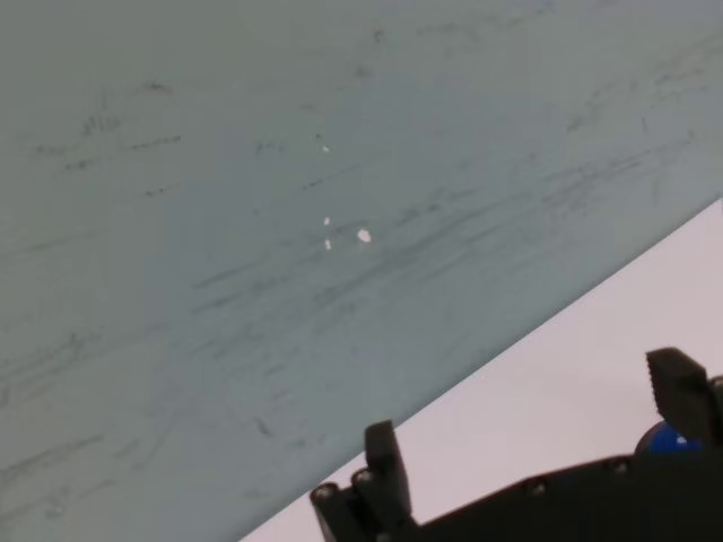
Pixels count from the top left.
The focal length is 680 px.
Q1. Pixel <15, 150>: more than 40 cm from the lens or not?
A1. no

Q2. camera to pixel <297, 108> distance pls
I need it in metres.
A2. 0.386 m

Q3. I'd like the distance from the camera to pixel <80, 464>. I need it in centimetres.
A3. 33.3 cm

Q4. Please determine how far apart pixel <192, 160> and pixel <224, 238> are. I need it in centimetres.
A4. 4.4 cm

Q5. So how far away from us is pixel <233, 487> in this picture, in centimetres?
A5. 38.0 cm

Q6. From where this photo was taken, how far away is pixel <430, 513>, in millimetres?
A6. 348 mm

